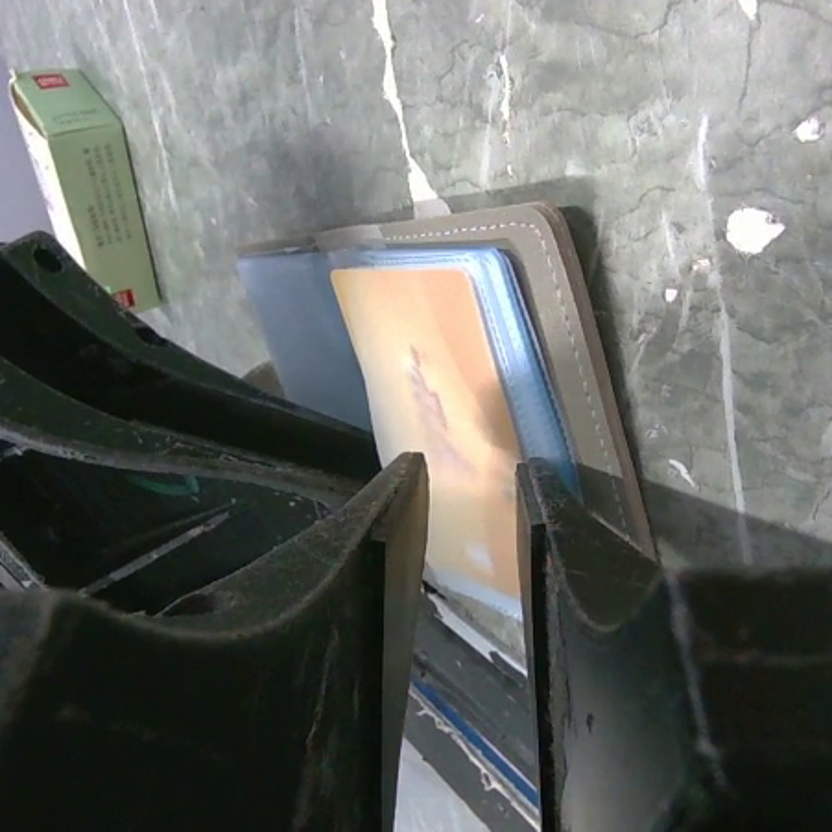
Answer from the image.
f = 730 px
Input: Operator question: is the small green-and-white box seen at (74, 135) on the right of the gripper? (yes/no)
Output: no
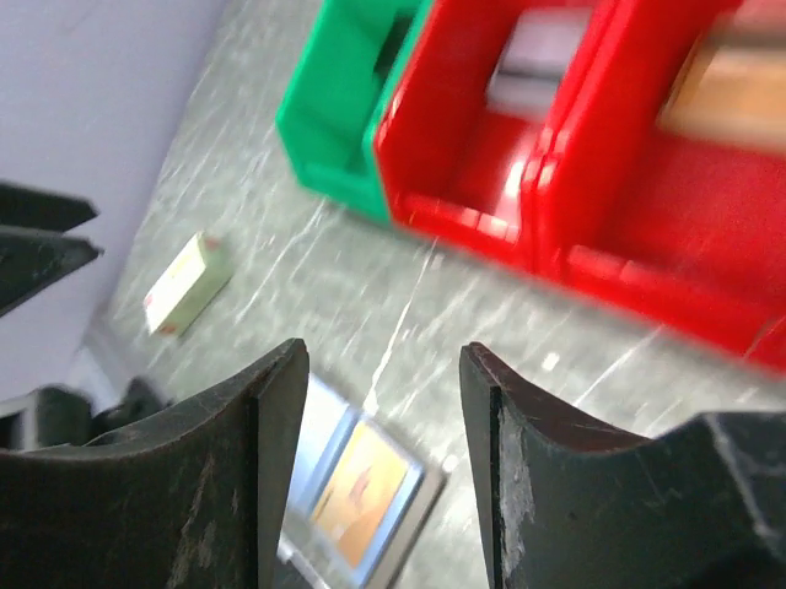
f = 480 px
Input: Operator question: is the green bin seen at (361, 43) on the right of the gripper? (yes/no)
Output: no
